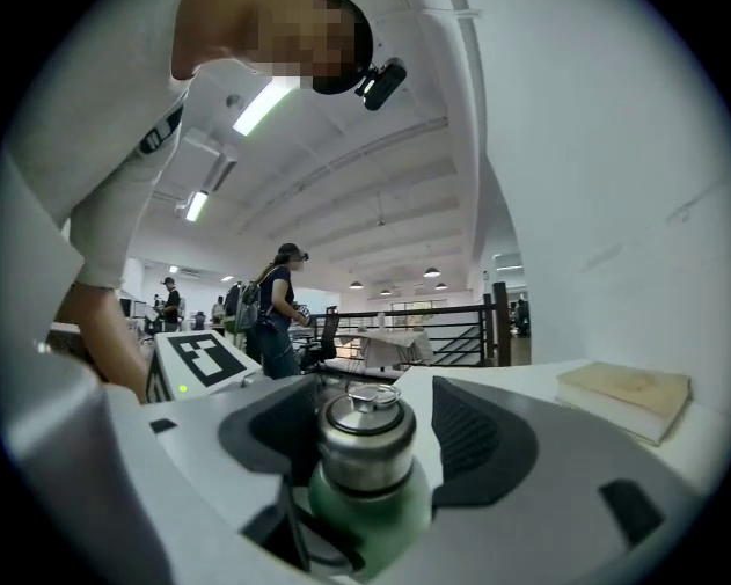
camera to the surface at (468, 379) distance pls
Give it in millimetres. 411 mm
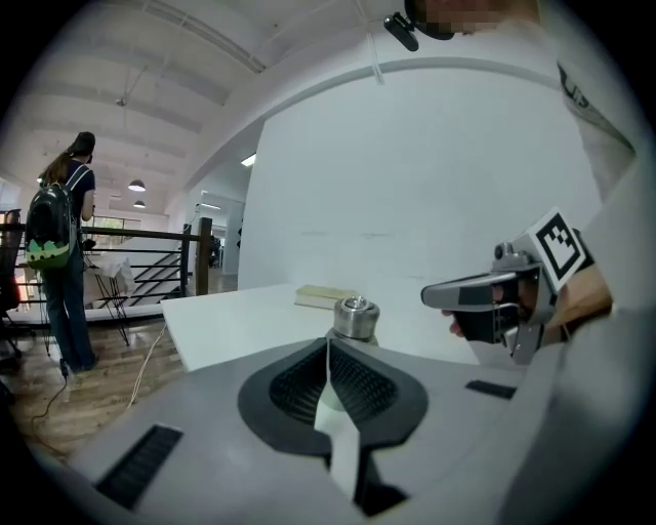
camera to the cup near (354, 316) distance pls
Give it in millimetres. 154 mm
